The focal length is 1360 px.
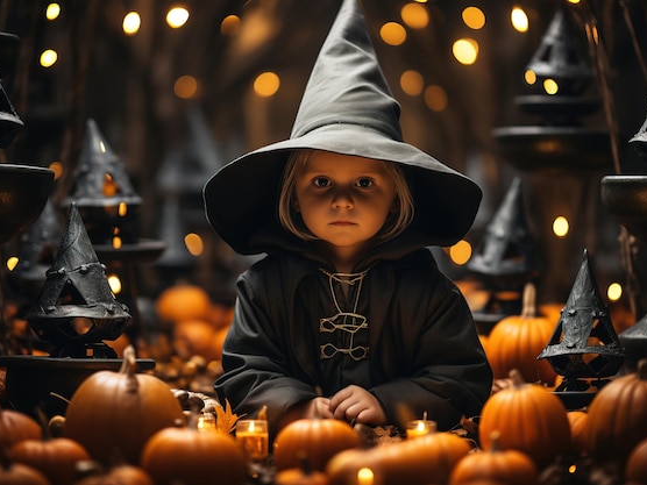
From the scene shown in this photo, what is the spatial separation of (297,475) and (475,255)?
9.19 ft

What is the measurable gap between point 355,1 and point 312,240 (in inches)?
36.3

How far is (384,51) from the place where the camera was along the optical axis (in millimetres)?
9387

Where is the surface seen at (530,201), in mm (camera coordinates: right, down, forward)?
(1291, -255, 8487)

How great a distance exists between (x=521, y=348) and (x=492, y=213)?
356 centimetres

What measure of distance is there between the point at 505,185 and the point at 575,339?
557 centimetres

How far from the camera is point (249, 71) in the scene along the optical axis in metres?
9.30

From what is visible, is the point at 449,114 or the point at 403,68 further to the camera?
the point at 403,68

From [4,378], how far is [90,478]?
1.78 metres

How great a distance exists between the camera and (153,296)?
7846mm

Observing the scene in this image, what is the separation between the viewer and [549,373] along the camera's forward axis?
5.16 metres

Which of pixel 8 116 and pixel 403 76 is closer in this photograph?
pixel 8 116

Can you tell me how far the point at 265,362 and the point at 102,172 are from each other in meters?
1.61

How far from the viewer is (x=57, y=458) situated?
10.8 ft

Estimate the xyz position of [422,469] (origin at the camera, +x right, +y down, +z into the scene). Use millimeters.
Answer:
(245, 558, 3343)

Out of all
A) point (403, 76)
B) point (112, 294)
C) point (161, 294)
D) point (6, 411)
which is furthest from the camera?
point (403, 76)

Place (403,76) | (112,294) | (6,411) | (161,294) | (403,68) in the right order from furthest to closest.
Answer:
(403,68) → (403,76) → (161,294) → (112,294) → (6,411)

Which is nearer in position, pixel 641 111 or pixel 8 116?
pixel 8 116

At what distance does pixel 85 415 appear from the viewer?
3.62 metres

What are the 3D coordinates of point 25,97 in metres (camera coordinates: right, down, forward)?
(-1.17, -0.57, 5.34)

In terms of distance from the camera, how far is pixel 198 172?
8.81m

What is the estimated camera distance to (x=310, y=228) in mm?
4434

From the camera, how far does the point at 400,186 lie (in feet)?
14.6
